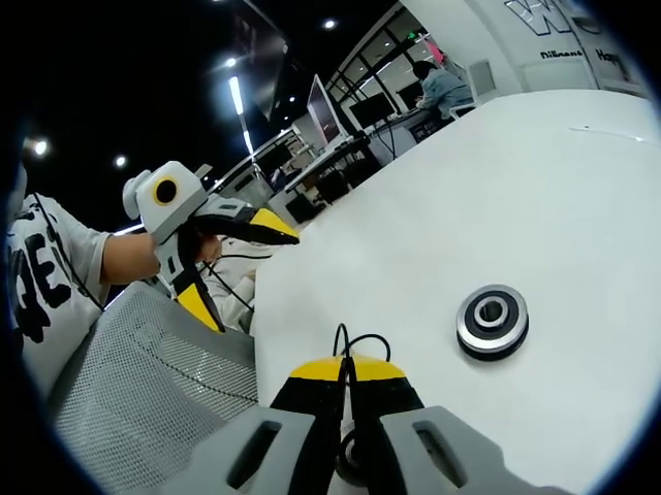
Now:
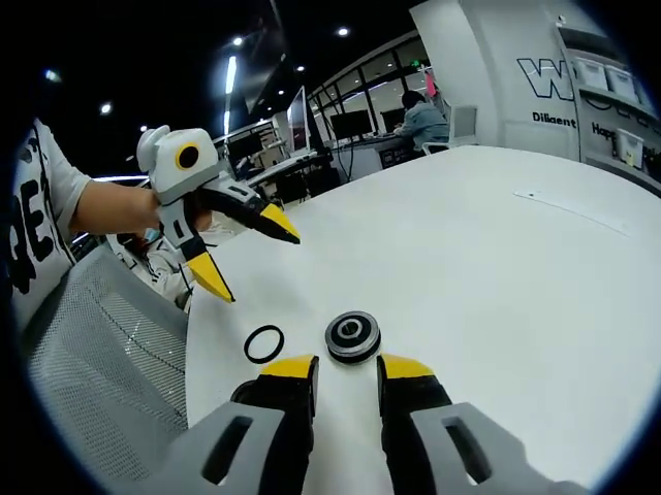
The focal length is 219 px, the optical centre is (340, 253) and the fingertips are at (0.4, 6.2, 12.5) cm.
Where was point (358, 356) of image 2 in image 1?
[504, 351]
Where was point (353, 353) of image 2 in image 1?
[499, 347]
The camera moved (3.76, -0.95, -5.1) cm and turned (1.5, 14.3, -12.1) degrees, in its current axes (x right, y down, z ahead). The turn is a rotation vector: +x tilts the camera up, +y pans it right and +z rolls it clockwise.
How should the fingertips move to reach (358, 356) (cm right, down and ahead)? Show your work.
Match in image 1: (504, 351)
Lens distortion: too large to triangulate
Depth by eye ≈ 14.7 cm
Right of the camera ≈ 1.3 cm
Down from the camera ≈ 7.5 cm
From the fingertips = (right, down, depth) − fingertips = (1.3, 7.5, 14.7) − (0.4, 6.2, 12.5) = (0.9, 1.3, 2.2) cm
Between the fingers? no
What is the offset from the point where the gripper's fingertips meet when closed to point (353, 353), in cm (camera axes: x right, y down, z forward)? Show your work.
Match in image 1: (499, 347)
Lens distortion: too large to triangulate
Depth by eye ≈ 14.6 cm
Right of the camera ≈ 0.9 cm
Down from the camera ≈ 7.1 cm
From the fingertips = (right, down, depth) − fingertips = (0.9, 7.1, 14.6) − (0.4, 6.2, 12.5) = (0.5, 0.9, 2.1) cm
Between the fingers? no
